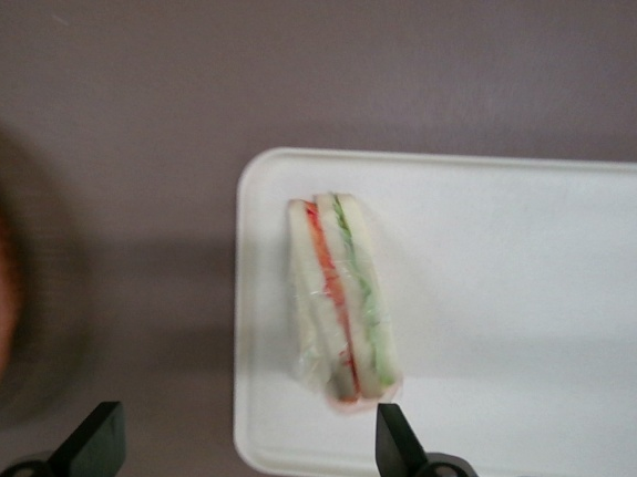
the tray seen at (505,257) side-to-side offset from the fingertips ... right by 173 millimetres
the tray forward distance from tips along the gripper's axis ... 155 millimetres
